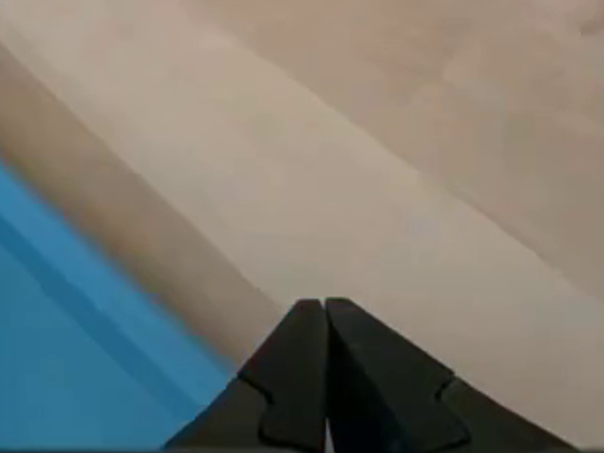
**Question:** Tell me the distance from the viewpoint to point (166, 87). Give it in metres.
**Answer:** 0.175

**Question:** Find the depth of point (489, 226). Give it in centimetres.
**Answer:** 14.0

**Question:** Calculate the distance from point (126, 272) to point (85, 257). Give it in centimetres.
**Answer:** 1.2

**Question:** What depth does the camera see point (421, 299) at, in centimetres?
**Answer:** 14.0

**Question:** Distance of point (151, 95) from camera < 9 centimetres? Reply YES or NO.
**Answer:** NO

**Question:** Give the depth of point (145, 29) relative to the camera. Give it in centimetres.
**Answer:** 18.2

